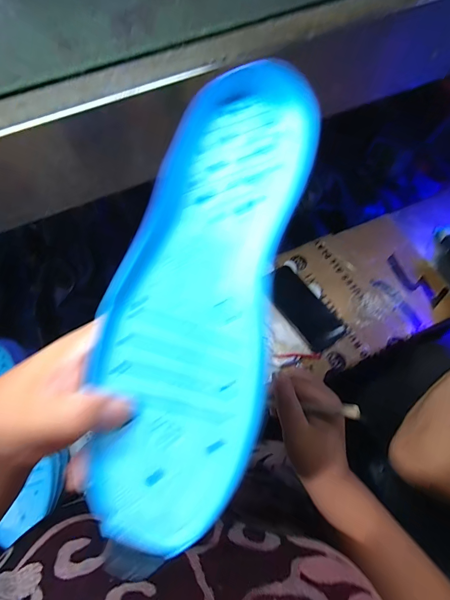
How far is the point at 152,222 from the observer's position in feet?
0.637

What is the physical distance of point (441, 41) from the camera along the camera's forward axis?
35.0 cm

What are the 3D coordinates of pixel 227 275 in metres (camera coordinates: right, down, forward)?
(0.001, -0.016, 0.203)

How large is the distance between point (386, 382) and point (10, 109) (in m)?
0.735

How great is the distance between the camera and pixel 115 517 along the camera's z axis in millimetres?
178

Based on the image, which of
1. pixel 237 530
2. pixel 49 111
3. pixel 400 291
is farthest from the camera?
pixel 400 291

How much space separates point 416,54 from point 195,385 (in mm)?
415

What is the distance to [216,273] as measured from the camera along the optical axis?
20.4 cm

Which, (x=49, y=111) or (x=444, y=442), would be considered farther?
(x=444, y=442)

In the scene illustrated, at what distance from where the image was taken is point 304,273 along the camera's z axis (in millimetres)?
651

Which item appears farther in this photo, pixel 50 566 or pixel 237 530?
pixel 237 530

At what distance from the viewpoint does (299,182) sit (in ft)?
0.651

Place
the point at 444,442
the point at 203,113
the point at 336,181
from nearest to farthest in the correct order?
the point at 203,113 < the point at 444,442 < the point at 336,181

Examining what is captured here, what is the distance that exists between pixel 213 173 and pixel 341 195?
642mm

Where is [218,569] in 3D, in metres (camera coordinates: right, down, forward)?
(-0.005, 0.186, 0.241)

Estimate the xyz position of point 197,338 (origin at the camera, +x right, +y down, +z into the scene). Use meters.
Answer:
(-0.017, 0.023, 0.201)

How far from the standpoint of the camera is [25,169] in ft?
0.897

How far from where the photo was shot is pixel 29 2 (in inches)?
13.24

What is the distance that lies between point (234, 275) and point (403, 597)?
31.5 centimetres

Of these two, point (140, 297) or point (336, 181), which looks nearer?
point (140, 297)

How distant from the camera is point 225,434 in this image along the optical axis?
0.184m

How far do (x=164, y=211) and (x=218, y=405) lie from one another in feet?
0.385

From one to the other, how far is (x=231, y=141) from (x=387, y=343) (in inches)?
19.62
